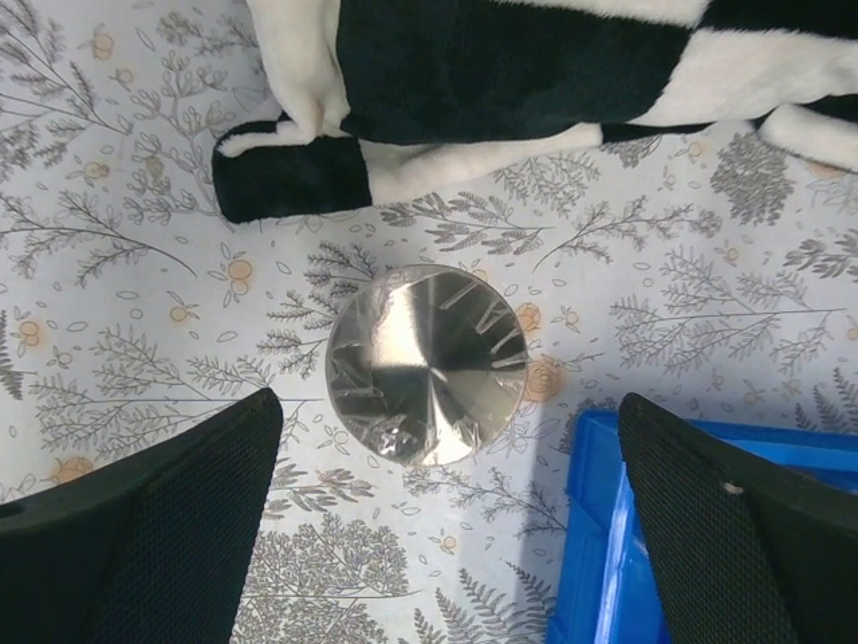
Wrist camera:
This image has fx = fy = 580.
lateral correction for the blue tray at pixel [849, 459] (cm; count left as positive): -21
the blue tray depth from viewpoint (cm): 30
